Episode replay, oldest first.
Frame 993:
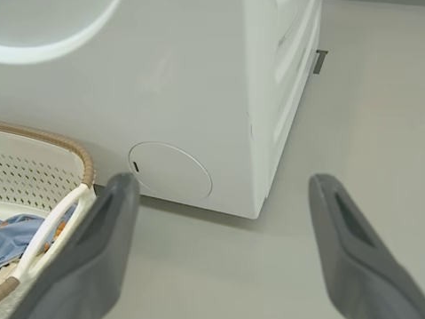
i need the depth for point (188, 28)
about 0.394 meters

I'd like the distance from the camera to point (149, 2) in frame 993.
about 0.390 meters

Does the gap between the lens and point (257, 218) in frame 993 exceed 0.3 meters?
yes

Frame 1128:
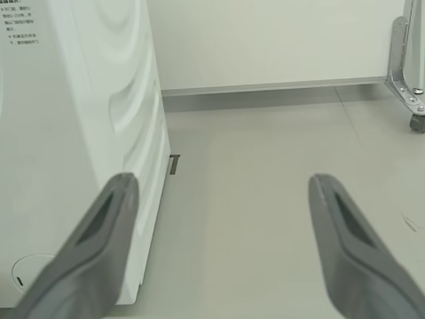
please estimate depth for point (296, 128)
about 1.118 meters

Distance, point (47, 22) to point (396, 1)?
about 0.901 meters

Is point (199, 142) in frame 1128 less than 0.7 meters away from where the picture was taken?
no

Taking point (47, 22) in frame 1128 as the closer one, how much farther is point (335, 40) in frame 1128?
about 0.676 meters

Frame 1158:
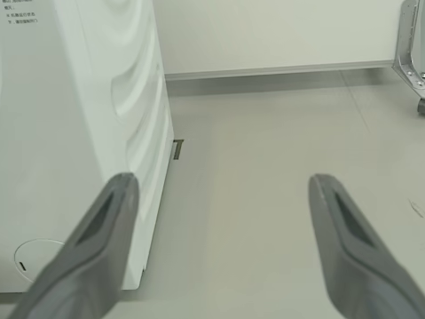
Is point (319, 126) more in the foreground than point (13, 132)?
no

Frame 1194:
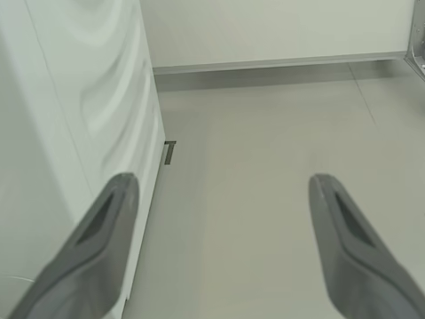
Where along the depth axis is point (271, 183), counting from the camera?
about 0.809 meters

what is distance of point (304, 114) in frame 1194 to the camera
about 1.001 meters

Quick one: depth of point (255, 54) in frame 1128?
about 1.116 meters

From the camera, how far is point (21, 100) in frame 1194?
about 0.366 meters

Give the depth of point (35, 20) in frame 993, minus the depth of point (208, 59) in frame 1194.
-0.567 meters

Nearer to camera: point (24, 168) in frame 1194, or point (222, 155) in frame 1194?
point (24, 168) in frame 1194

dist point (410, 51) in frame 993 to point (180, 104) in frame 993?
about 0.605 meters

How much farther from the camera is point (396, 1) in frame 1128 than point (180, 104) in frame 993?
0.600 meters

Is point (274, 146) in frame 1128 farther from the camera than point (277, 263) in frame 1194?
yes

